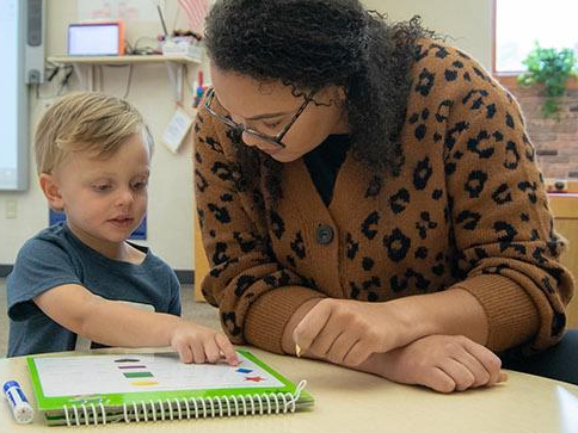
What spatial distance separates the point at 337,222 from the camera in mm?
1423

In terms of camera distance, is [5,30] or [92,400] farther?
[5,30]

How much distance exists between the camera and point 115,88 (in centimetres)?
670

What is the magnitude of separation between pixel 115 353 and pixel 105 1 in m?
5.69

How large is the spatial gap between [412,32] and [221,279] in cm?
44

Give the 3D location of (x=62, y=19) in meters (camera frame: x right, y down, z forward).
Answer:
(-1.48, -1.28, 6.78)

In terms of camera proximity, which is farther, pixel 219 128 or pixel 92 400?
pixel 219 128

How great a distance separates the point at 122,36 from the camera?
21.4ft

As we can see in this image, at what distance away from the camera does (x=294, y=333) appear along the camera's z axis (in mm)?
1221

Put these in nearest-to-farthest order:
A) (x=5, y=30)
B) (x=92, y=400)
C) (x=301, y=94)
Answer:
(x=92, y=400), (x=301, y=94), (x=5, y=30)

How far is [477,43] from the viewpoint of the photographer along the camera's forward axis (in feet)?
24.4

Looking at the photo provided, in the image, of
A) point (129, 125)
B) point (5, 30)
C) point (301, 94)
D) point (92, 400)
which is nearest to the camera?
point (92, 400)

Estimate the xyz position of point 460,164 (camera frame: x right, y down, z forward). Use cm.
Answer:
(22, -7, 136)

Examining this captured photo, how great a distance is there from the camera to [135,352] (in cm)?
130

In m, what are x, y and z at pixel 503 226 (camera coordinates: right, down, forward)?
(0.27, 0.01, 1.33)

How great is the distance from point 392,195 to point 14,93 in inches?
226

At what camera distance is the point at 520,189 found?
1339 millimetres

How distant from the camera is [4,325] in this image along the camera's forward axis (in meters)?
5.04

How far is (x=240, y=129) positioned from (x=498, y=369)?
45 cm

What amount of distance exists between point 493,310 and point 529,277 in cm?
7

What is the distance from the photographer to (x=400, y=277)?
1.42 metres

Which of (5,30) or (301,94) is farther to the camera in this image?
(5,30)

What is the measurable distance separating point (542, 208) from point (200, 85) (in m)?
5.33
